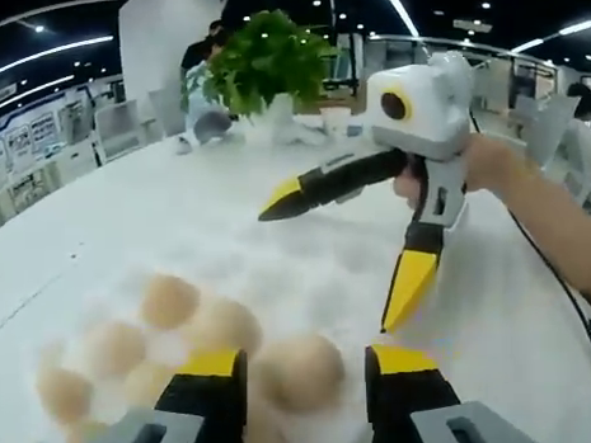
> Pick the farther one: the potted plant at (264, 61) or pixel (421, 260).
Between the potted plant at (264, 61) and pixel (421, 260), the one lying at greater depth is the potted plant at (264, 61).
> camera to pixel (359, 127) distance pls
I need it in metres.
The distance between the camera and pixel (359, 127) comes out to 0.702 m.
> From this vantage point, how far off is pixel (123, 188)? I need it in metres.
Pixel (123, 188) lies at roughly 0.508 m from the camera.
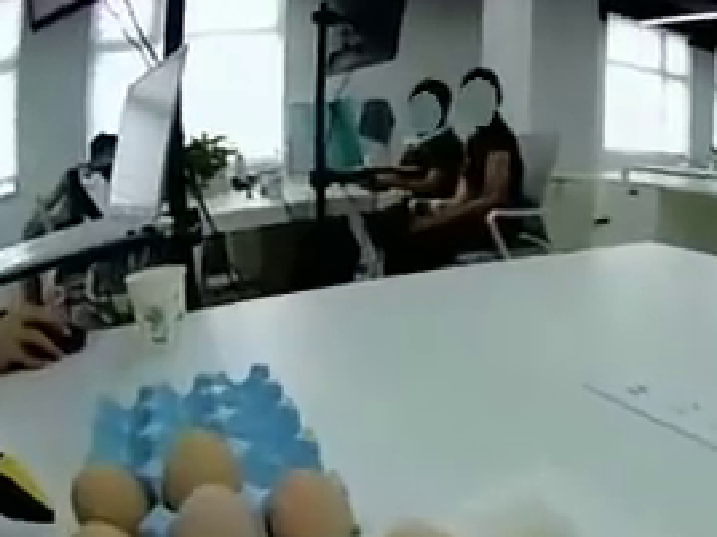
> Pick the farther one: pixel (153, 508) or the paper cup at (156, 300).
Between pixel (153, 508) and the paper cup at (156, 300), the one lying at greater depth is the paper cup at (156, 300).
> camera to pixel (440, 228) distance pls
I need it in metres.
The distance between the camera and pixel (440, 228) comes out to 2.359 m.
> From this vantage point, how far off is pixel (619, 52)? I need it in metres.
Pixel (619, 52) lies at roughly 5.260 m from the camera.
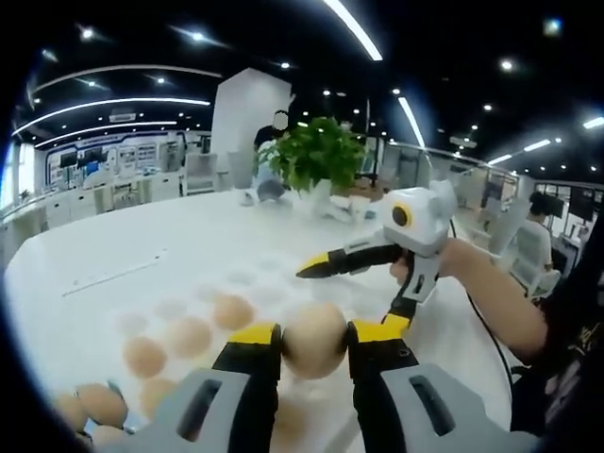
> Pick the farther one: the tan egg at (313, 344) or pixel (166, 104).
Between the tan egg at (313, 344) and pixel (166, 104), the one lying at greater depth is pixel (166, 104).
> camera to the white egg tray at (170, 308) distance pls
I need it in metres.
The distance between the camera and the white egg tray at (170, 308) comes out to 0.169 m.
> From this vantage point, how far off is the potted plant at (316, 152)? I need it in metres.
The potted plant at (316, 152) lies at roughly 0.564 m from the camera.
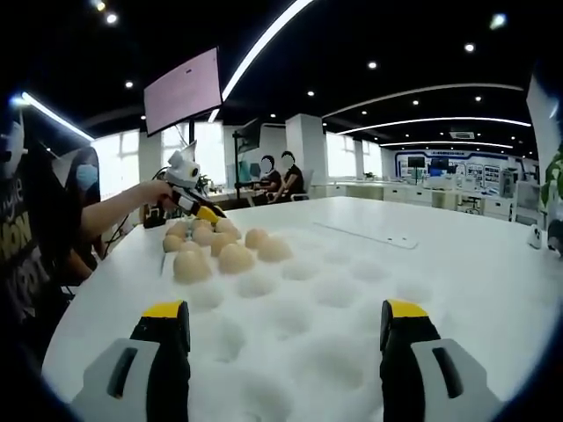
> Pick the farther one: the egg tray at (352, 289) or the wall screen at (185, 89).
Between the egg tray at (352, 289) and the wall screen at (185, 89), the one lying at greater depth is the wall screen.
> camera to the flat white strip at (370, 236) distance pls
I need it in metres.
The distance between the camera and the flat white strip at (370, 236) comes out to 0.372 m.
> From this vantage point, how far off is pixel (162, 278)? I need it in metres.
Pixel (162, 278) lies at roughly 0.170 m from the camera.
